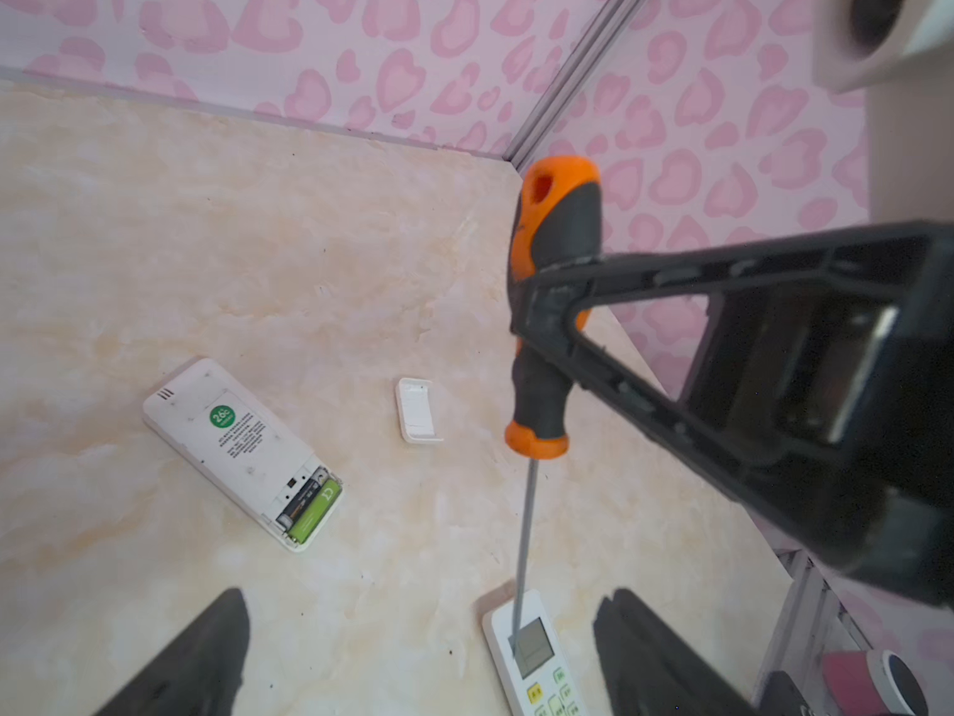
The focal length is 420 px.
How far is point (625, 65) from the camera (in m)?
0.636
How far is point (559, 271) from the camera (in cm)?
10.6
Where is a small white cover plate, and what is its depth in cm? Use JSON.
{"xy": [415, 411], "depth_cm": 36.5}
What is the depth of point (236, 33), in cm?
41.8
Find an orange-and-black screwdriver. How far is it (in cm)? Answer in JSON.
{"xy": [551, 257], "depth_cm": 11.1}
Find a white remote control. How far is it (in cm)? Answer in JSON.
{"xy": [234, 445], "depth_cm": 26.6}
